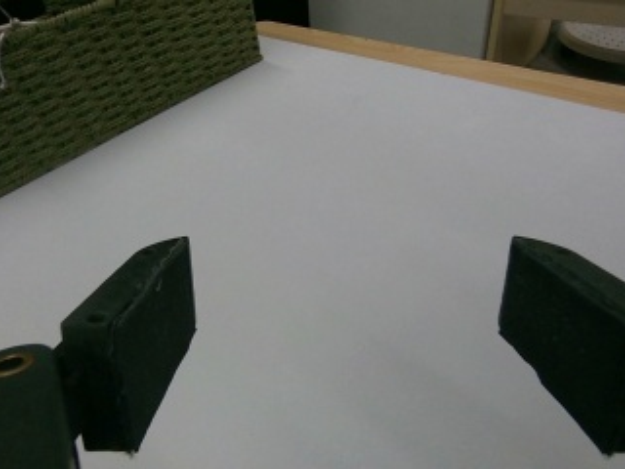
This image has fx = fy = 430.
the spot at column 198, row 251 depth beyond the spot at column 413, row 301 ... 5.2 cm
depth to the spot at column 204, row 221 ... 32.7 cm
depth at the spot at column 340, row 272 ... 27.6 cm
depth to the spot at column 547, row 36 ... 175.7 cm
